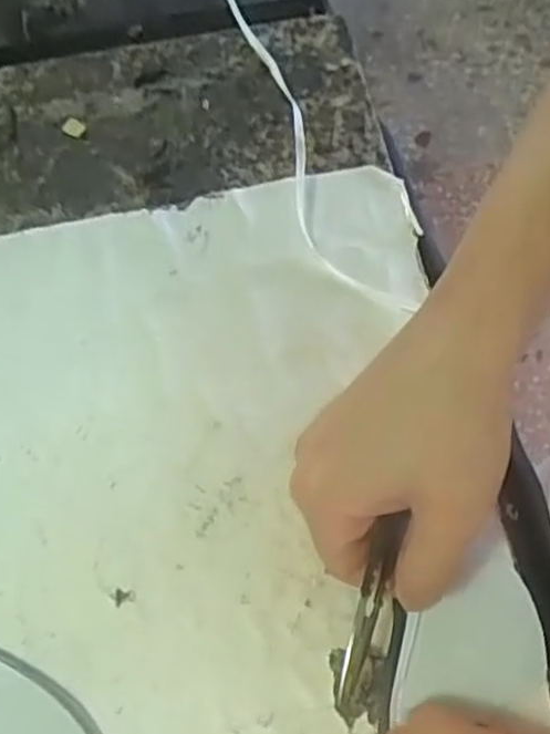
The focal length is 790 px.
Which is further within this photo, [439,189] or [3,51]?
[439,189]

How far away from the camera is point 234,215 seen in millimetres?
379

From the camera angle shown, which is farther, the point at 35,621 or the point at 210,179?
the point at 210,179

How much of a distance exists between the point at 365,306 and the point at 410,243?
0.131 feet

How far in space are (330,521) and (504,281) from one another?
0.097 metres

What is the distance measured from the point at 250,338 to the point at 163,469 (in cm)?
7.0

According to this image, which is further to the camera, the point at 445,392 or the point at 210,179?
the point at 210,179

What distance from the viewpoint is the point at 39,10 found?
44.0cm

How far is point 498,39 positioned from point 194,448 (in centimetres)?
138.3

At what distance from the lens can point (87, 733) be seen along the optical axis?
0.915 ft

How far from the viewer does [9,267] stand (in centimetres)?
36.8

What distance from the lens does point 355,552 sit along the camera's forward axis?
0.278m

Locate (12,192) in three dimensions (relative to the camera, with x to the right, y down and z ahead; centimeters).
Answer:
(-11.7, -7.6, 38.9)

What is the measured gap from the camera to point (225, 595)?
11.95 inches

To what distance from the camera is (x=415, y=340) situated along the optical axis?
0.256 metres

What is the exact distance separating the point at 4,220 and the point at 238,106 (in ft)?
0.400

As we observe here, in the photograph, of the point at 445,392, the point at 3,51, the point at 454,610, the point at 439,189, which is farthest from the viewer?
the point at 439,189

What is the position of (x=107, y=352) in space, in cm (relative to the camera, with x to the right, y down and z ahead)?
(-7.0, -0.4, 34.8)

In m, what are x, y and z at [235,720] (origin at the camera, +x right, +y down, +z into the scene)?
(-0.015, 0.132, 0.283)

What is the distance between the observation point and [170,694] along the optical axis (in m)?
0.287

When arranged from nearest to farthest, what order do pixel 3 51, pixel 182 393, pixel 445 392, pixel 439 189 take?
1. pixel 445 392
2. pixel 182 393
3. pixel 3 51
4. pixel 439 189

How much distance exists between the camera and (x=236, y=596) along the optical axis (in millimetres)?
303

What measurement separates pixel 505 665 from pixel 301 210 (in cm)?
21.8
